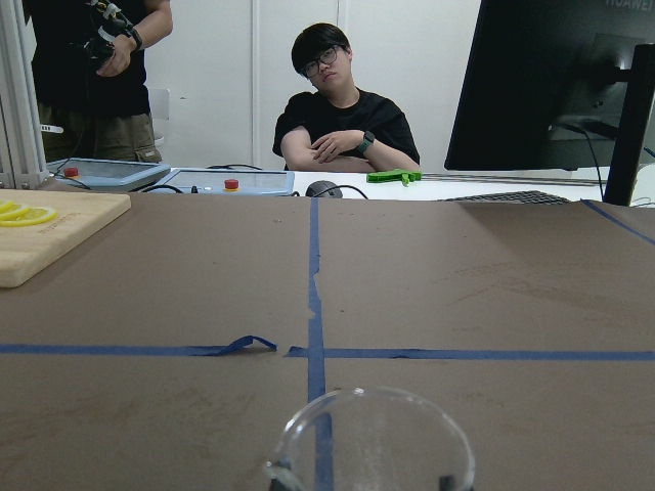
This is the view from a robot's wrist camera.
### Estimate the distance that separates pixel (222, 359) and pixel (34, 407).
[a] 4 inches [b] 2 inches
a

### Give me the range from the camera to pixel (493, 191).
[a] 84 inches [b] 47 inches [c] 27 inches
b

### distance from camera to pixel (277, 63)?
[a] 55 inches [b] 275 inches [c] 94 inches [d] 161 inches
c

### Tell me how far into the scene pixel (34, 407) sits, measured from the camera.
[a] 10 inches [b] 7 inches
a

### Would pixel (110, 132) be more than 100 inches from the camera in this shot?
[a] No [b] Yes
a

